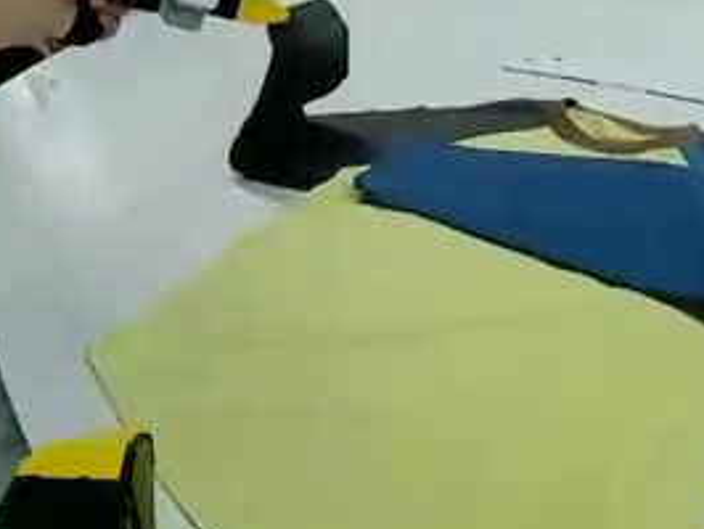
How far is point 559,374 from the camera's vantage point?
0.853 feet

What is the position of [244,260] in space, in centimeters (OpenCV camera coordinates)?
(-7.9, -0.2, 40.6)

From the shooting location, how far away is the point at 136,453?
10.1 cm

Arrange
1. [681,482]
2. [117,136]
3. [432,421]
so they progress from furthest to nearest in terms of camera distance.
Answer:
[117,136] > [432,421] > [681,482]

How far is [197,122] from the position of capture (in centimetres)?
65.9

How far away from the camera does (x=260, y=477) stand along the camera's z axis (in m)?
0.263

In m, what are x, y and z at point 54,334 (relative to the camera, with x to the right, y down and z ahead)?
(-0.237, 0.061, 0.396)

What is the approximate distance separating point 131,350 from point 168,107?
0.483 m

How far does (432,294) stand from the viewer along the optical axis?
0.327 m

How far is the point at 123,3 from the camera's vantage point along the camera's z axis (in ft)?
1.098

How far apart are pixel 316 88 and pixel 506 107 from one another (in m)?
0.180

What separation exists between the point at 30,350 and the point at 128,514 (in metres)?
0.377

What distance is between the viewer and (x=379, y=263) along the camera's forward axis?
363 millimetres

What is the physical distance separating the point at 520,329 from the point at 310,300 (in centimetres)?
13.2

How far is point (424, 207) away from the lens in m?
0.393

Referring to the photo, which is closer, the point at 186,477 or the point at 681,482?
the point at 681,482

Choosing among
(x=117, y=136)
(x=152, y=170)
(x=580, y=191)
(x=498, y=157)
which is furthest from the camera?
(x=117, y=136)

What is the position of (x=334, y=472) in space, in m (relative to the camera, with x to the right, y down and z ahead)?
(-0.011, 0.099, 0.255)

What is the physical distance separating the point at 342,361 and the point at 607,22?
0.589m

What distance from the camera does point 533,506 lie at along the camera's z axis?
0.699 feet

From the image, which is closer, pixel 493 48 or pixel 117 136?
pixel 493 48

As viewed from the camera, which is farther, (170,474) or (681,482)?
(170,474)

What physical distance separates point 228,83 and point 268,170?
319 mm
